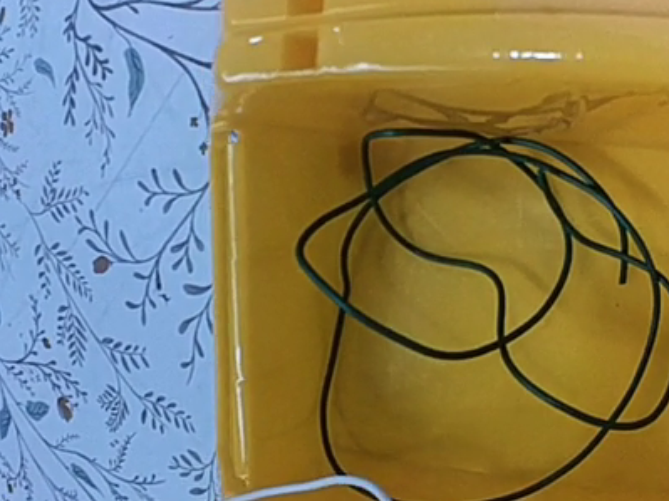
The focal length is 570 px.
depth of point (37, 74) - 24 centimeters.
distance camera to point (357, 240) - 17 centimeters.
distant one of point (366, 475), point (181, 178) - Point (181, 178).
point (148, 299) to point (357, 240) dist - 9 centimeters.
